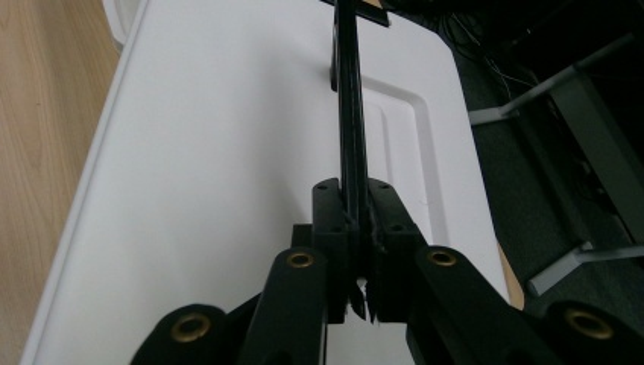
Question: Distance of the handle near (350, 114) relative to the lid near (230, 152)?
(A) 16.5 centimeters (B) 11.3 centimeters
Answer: B

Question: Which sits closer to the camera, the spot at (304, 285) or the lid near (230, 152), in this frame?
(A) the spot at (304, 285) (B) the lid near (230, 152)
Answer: A

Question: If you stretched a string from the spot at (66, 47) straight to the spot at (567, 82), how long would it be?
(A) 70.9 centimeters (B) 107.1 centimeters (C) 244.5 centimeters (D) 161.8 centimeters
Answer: D

